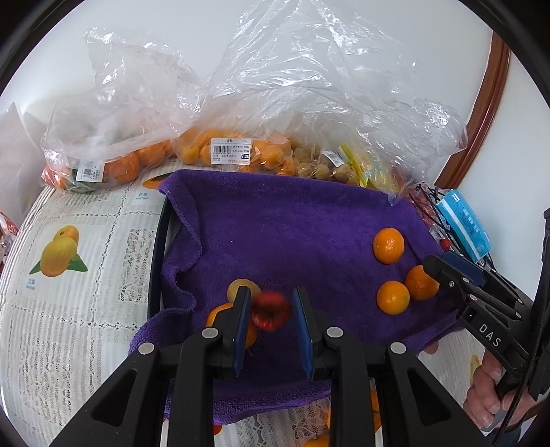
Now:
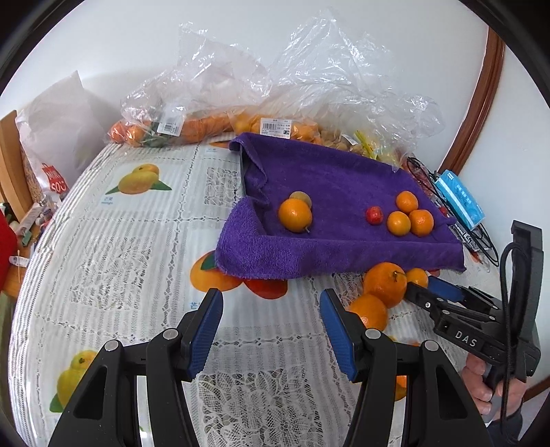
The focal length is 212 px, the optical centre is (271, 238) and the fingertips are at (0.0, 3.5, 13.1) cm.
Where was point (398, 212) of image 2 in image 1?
[393, 281]
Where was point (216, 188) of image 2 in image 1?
[135, 270]
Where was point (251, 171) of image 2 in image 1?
[182, 236]
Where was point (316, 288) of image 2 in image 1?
[262, 424]
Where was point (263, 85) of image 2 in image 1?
[194, 98]
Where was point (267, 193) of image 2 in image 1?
[201, 275]
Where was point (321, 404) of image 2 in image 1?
out of view
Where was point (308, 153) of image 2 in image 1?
[272, 190]
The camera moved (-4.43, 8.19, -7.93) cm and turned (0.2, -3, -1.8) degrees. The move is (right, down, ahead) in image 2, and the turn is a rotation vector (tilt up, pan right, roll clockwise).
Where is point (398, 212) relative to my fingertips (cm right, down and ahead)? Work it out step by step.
Match in image 1: (393, 281)
Lens distortion: too large to triangulate
Depth ≈ 24.4 cm
Right of the camera ≈ 16.9 cm
Down from the camera ≈ -3.5 cm
From the fingertips = (right, down, depth) - fingertips = (16.9, -3.5, 24.4) - (0.0, 3.5, 13.1) = (16.9, -7.0, 11.3) cm
Would closing now pinch that exact spot? no
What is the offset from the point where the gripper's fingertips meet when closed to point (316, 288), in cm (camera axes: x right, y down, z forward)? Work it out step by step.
Match in image 1: (262, 424)
Lens distortion: too large to triangulate
Depth ≈ 18.1 cm
Right of the camera ≈ 4.0 cm
Down from the camera ≈ 4.4 cm
From the fingertips = (right, down, depth) - fingertips = (4.0, 4.4, 18.1) - (0.0, 3.5, 13.1) = (4.0, 0.9, 5.0) cm
Would closing now pinch that exact spot? no
